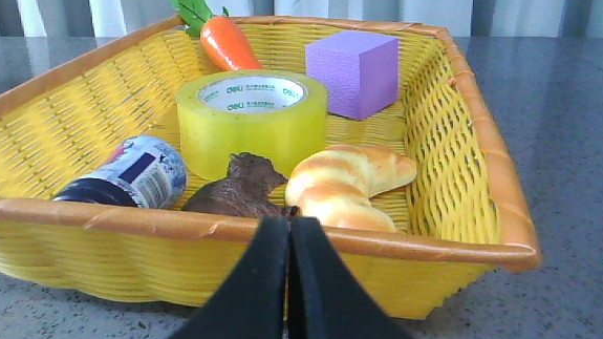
Horizontal side of the fingertips where the dark blue label appears: left
the depth move for the dark blue label to reach the carrot, relative to the camera, is farther
Considering only the image's vertical axis, the way the purple cube located at (x=353, y=72) lies from the dark blue label is up.
Horizontally in the image, the tape is, relative to the purple cube located at (x=353, y=72), to the left.
Decreasing the gripper's distance from the brown lump-shaped toy requires a lateral move to the left.
The depth of the purple cube located at (x=353, y=72) relative to the croissant, from the camera's perspective: farther.
